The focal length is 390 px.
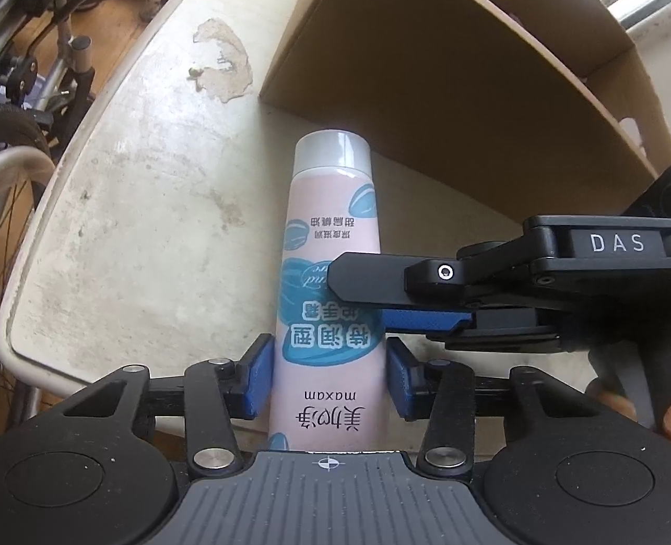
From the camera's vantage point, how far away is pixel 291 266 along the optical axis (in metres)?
0.134

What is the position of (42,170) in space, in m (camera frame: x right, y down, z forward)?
(-0.284, -0.097, 0.290)

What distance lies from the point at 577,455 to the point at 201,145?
173 mm

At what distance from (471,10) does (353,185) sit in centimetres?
7.8

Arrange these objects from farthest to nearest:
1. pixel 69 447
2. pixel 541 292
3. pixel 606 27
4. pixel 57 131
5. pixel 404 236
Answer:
pixel 57 131
pixel 606 27
pixel 404 236
pixel 541 292
pixel 69 447

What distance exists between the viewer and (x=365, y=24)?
122mm

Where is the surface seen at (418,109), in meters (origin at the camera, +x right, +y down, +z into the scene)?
(0.038, -0.074, 0.164)

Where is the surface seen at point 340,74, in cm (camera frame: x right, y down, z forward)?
(0.2, -8.4, 15.0)

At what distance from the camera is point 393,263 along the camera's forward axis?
4.59 inches

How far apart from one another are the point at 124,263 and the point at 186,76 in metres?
0.096

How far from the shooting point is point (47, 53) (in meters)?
0.502

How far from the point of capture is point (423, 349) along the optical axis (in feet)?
0.622

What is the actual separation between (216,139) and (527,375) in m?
0.154

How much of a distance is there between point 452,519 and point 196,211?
145 mm

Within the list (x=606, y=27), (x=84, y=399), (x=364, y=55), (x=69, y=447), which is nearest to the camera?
(x=69, y=447)

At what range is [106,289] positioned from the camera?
0.428ft

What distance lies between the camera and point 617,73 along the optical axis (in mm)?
278

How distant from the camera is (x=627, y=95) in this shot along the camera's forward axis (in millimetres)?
268

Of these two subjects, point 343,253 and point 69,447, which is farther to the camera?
point 343,253

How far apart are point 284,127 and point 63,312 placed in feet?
0.430

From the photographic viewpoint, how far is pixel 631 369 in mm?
105

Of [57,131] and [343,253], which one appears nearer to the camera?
[343,253]

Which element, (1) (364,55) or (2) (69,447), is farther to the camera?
(1) (364,55)
